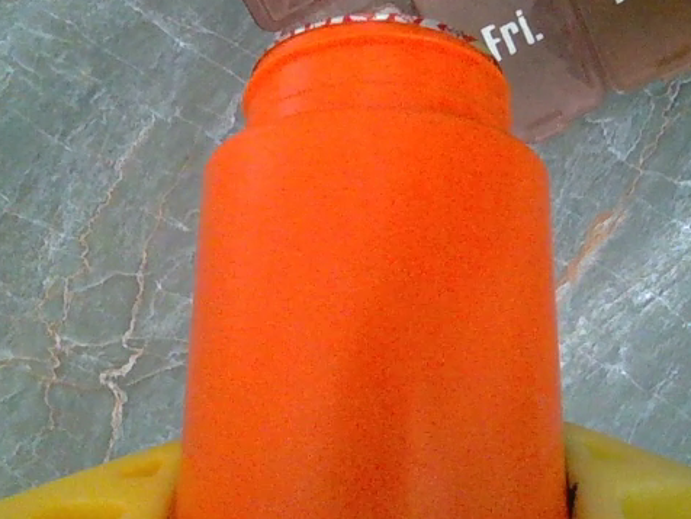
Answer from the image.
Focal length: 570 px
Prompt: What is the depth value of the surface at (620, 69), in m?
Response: 0.110 m

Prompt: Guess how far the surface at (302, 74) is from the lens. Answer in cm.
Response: 7.3 cm

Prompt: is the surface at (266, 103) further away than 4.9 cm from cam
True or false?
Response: True

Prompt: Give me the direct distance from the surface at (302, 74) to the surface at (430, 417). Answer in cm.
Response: 4.5 cm

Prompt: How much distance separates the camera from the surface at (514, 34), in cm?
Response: 11.0 cm

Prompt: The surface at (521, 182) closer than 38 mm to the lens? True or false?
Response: False

